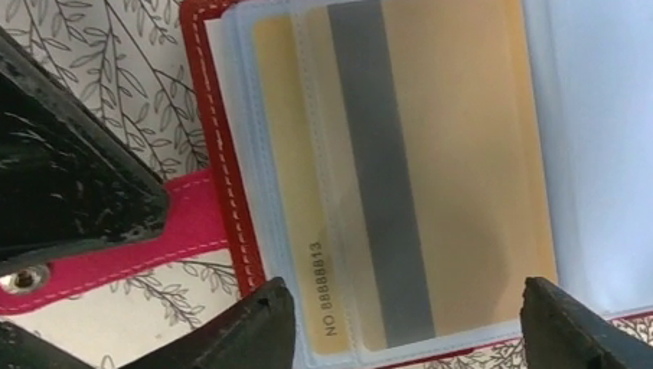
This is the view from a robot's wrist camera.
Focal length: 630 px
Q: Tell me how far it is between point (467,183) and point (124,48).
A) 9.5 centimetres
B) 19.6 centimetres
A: A) 9.5 centimetres
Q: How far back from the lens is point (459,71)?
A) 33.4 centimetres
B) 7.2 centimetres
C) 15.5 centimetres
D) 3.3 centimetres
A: C) 15.5 centimetres
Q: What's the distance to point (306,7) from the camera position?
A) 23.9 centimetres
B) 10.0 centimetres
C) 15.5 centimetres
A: C) 15.5 centimetres
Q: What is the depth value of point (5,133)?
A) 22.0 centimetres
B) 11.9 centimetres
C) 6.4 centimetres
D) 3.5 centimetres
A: B) 11.9 centimetres
